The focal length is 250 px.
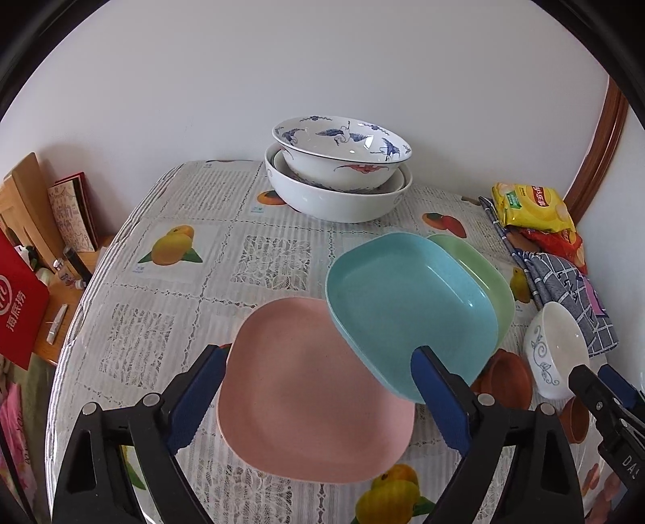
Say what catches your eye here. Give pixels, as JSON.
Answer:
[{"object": "red box", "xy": [18, 298]}]

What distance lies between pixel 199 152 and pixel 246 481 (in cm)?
49.1

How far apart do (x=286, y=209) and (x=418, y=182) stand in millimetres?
284

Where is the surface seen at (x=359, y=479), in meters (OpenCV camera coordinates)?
(0.027, 0.132, 0.124)

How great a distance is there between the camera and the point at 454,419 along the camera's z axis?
0.063 meters

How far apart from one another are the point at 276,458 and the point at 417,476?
11.7cm

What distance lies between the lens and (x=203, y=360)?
0.088m

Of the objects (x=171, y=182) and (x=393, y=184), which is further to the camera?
(x=171, y=182)

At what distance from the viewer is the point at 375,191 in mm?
293

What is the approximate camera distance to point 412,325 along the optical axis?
0.193m

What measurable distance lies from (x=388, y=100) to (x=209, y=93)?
11.81 inches

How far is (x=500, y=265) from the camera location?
0.992ft

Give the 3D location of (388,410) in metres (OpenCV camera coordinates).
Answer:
(0.054, 0.100, 0.168)

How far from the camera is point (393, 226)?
1.047 feet

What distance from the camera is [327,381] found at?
0.185 m

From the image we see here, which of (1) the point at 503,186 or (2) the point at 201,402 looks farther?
(1) the point at 503,186

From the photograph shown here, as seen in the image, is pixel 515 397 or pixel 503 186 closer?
pixel 515 397

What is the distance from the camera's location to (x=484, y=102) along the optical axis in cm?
28.8
